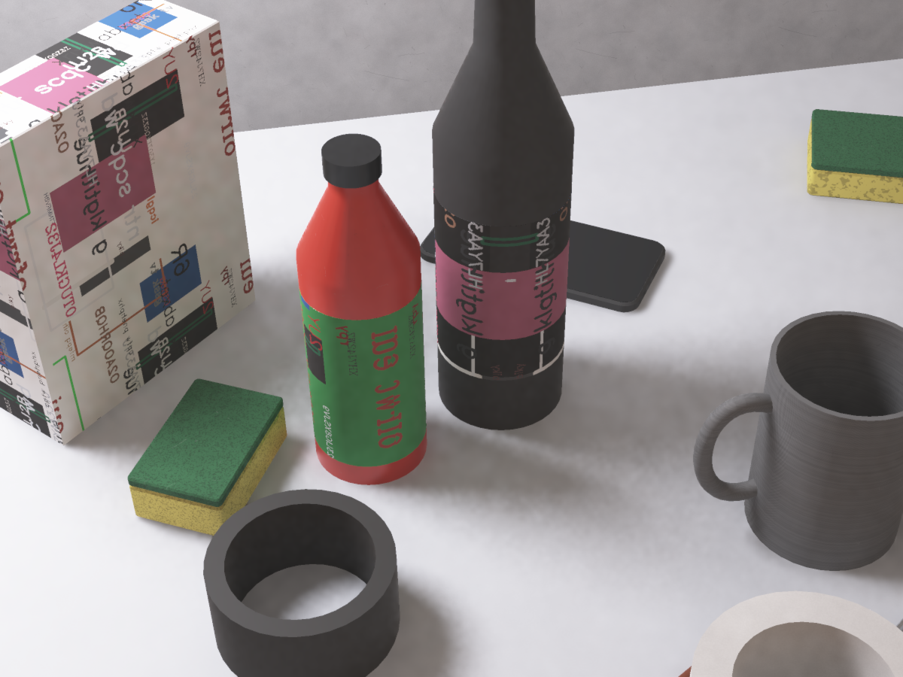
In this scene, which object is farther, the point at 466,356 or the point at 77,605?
the point at 466,356

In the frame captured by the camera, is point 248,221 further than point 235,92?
No

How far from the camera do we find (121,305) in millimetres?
850

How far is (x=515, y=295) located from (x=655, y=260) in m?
0.21

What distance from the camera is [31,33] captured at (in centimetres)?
133.9

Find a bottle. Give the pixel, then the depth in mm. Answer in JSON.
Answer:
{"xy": [363, 321], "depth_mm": 750}

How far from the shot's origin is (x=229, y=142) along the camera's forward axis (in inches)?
34.39

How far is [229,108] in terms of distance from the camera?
2.824ft

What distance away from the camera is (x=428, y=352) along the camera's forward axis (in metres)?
0.92

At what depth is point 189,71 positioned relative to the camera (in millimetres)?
820

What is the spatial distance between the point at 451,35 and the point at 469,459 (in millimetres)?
685

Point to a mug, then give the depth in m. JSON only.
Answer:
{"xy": [816, 453], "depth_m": 0.727}

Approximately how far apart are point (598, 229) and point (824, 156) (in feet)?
0.57

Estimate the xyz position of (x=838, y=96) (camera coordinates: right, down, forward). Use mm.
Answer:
(306, -191, 1144)

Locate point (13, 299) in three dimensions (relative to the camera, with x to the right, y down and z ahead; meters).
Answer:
(-0.240, -0.021, 0.792)

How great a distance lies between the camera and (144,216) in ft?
2.74

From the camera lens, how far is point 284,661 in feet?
2.30

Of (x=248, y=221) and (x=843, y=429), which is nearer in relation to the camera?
(x=843, y=429)

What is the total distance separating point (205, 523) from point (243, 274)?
0.660 ft
